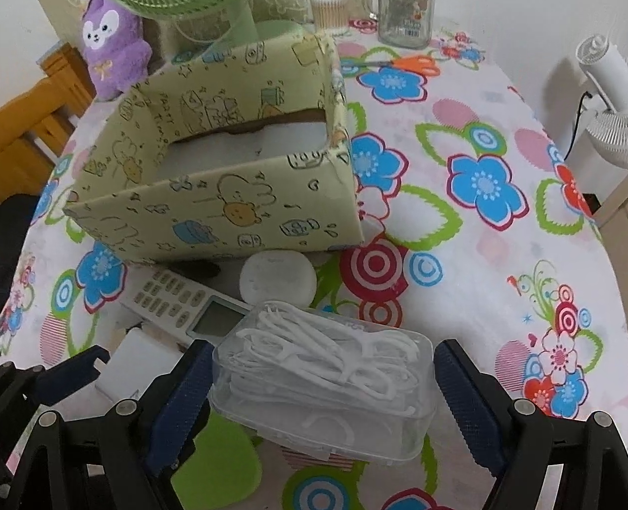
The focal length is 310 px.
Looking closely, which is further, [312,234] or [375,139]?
[375,139]

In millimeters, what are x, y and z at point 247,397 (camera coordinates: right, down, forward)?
(-27, 58, 113)

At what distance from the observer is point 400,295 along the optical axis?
20.6cm

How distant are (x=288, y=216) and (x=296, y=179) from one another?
0.109 feet

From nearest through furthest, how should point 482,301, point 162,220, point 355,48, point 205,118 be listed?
point 162,220 → point 482,301 → point 205,118 → point 355,48

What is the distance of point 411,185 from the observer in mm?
245

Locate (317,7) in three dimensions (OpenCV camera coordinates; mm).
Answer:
(1, -369, 347)

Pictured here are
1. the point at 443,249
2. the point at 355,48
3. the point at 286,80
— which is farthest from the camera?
the point at 355,48

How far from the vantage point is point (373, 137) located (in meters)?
0.274

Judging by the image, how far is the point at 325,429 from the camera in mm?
103

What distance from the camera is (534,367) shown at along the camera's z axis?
0.167m

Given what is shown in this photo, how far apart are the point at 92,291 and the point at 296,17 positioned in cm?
51.8

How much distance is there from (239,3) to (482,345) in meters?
0.471

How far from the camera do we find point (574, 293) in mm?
183

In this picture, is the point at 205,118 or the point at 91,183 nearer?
the point at 91,183

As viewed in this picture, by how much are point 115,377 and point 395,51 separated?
465 mm

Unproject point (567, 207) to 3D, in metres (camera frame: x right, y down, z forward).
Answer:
(0.242, -0.047, 0.217)

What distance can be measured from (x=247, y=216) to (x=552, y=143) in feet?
1.101

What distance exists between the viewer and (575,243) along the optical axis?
0.200 m

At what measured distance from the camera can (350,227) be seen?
18.7cm

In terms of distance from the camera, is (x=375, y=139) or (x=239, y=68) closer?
(x=239, y=68)

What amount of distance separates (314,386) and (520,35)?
0.716 meters

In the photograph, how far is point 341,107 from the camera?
0.154m
